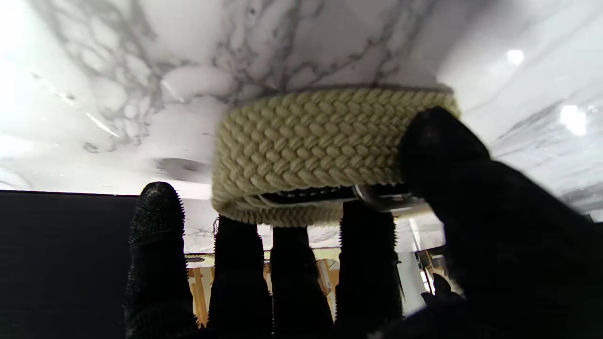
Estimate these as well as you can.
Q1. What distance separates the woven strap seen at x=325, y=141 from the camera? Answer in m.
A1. Close to 0.082 metres.

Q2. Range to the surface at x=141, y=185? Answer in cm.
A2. That's 14.0 centimetres.

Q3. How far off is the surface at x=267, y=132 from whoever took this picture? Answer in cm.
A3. Roughly 8.4 centimetres from the viewpoint.

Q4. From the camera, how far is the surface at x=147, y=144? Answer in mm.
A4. Approximately 106 millimetres.

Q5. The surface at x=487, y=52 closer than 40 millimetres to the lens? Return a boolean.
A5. False

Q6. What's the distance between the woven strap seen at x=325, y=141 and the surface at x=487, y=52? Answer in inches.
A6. Close to 2.5 inches.

